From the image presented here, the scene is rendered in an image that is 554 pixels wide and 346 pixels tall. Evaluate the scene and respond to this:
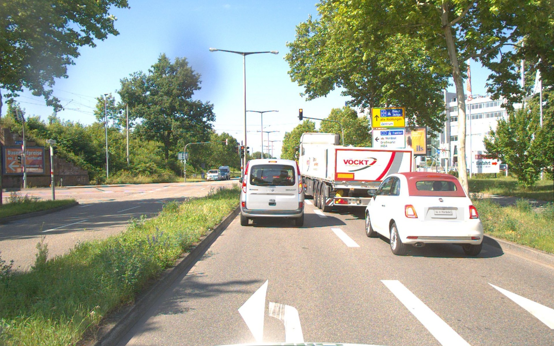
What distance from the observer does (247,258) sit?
806 cm

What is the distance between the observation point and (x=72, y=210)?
21.0 m

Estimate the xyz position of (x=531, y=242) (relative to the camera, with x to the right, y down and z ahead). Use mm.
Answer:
(4760, 1309, 8879)

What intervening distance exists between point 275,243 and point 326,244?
1.08 m

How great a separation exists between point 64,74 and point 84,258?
61.4 ft

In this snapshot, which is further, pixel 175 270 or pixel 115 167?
pixel 115 167

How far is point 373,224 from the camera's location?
10690 mm

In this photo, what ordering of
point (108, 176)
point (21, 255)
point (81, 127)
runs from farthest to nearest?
point (81, 127) > point (108, 176) > point (21, 255)

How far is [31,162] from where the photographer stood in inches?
1965

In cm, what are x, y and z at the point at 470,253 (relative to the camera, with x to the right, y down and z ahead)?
(355, 149, 875)

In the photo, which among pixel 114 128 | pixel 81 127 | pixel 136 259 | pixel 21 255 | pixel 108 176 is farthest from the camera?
pixel 114 128

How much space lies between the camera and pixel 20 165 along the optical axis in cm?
4933

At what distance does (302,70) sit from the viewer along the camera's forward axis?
29.3m

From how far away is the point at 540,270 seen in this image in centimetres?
724

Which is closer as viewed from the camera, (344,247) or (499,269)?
(499,269)

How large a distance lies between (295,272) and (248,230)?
191 inches

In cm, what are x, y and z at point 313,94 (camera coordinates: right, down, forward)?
(207, -469, 3018)

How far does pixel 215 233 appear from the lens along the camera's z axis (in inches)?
414

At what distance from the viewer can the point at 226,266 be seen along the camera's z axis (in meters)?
7.35

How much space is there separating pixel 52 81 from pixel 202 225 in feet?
49.4

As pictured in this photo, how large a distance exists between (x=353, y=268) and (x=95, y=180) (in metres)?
51.8

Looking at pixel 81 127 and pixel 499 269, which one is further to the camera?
pixel 81 127

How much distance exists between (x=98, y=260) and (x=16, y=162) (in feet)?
164
